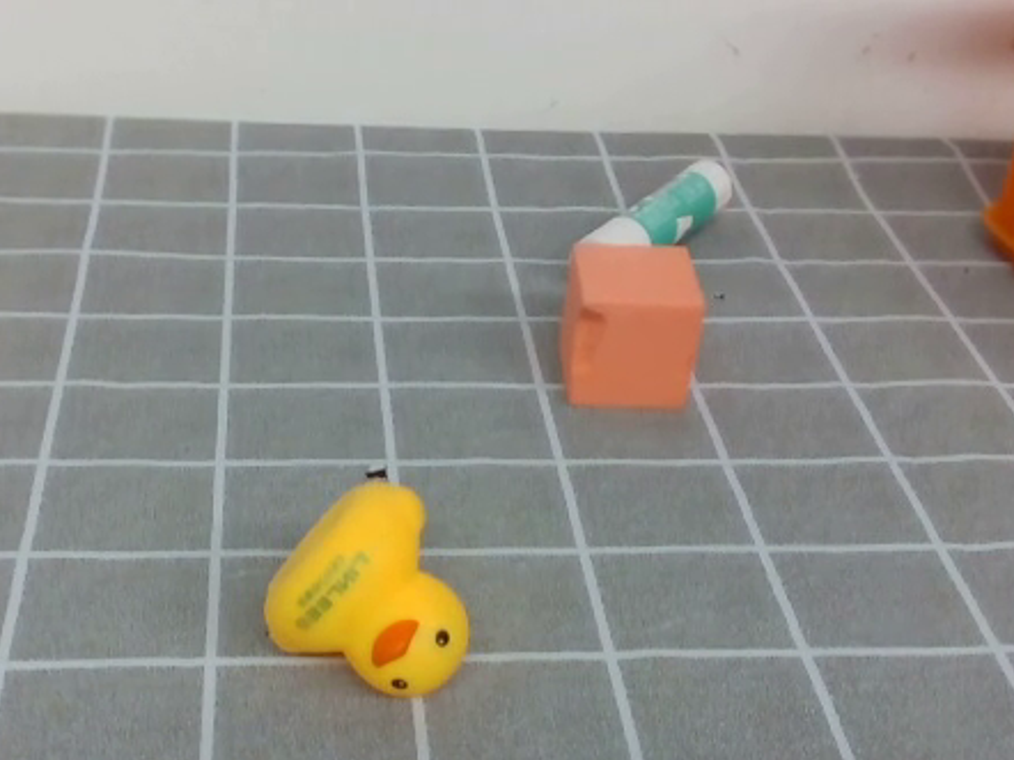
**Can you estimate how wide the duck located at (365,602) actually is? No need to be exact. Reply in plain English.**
In reality, the duck located at (365,602) is 46 millimetres wide.

